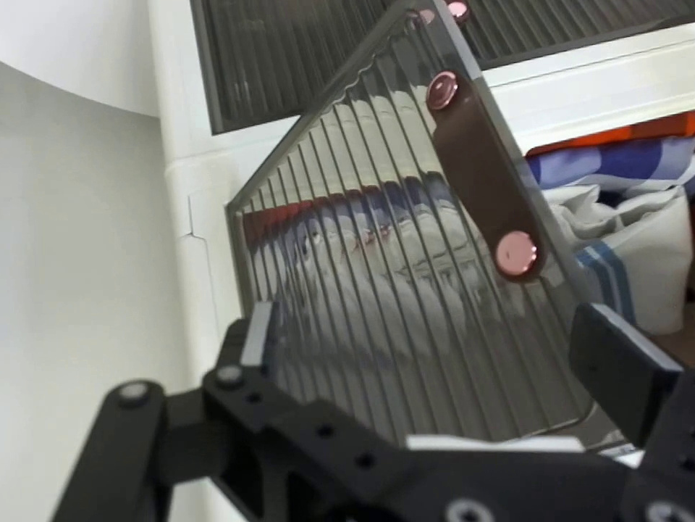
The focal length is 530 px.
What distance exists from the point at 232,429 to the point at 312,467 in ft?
0.089

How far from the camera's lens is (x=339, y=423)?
93 mm

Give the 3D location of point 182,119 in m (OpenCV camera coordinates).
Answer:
(-0.126, -0.107, 0.399)

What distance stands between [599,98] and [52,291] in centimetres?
64.2

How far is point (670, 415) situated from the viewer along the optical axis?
0.326 feet

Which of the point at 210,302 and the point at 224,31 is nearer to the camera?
the point at 210,302

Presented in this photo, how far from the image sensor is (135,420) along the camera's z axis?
0.319 ft

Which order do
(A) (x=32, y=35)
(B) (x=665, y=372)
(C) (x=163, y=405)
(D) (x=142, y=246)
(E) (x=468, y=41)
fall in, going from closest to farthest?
1. (C) (x=163, y=405)
2. (B) (x=665, y=372)
3. (E) (x=468, y=41)
4. (A) (x=32, y=35)
5. (D) (x=142, y=246)

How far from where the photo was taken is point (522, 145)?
1.270 ft

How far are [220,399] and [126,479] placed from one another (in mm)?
26

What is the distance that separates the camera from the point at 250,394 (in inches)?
4.26

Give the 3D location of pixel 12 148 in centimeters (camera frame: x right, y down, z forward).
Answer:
(-48.9, -16.4, 75.6)

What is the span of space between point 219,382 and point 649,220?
0.434 meters

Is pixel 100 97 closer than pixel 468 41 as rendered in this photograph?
No

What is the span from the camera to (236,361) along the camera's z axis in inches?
4.80

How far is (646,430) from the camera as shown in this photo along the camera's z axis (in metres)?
0.131

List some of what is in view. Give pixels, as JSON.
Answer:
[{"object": "brown strap handle", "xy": [483, 173]}]

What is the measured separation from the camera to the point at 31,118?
30.43 inches
